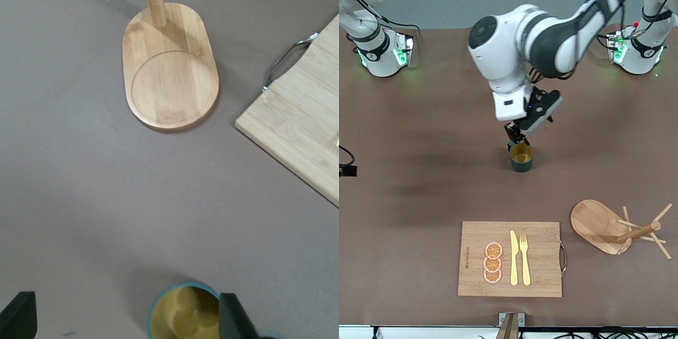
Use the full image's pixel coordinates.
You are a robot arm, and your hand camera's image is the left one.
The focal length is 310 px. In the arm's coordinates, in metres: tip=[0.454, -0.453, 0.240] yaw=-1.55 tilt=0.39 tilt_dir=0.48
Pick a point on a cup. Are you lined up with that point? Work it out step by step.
Cup: pixel (188, 326)
Going straight down, the gripper lands at: (173, 289)
Offset right in the image ≈ 0.016 m
Offset up in the image ≈ -0.044 m
Image right, in the arm's axes = (cos(yaw), sin(yaw)) = (cos(-1.55), sin(-1.55)) = (0.021, -1.000)
Image up, in the arm's axes = (-sin(yaw), cos(yaw)) = (1.000, 0.021)
Move = offset right × image right + offset up × image up = 0.016 × (0.021, -1.000) + (-0.044) × (1.000, 0.021) = (-0.044, -0.017) m
Target = tip + move = (0.454, -0.453) + (-0.044, -0.017) = (0.410, -0.470) m
Length of the move = √((-0.044)² + (-0.017)²) = 0.047 m
Lined up (within 0.02 m)? 0.047 ≥ 0.02, so no
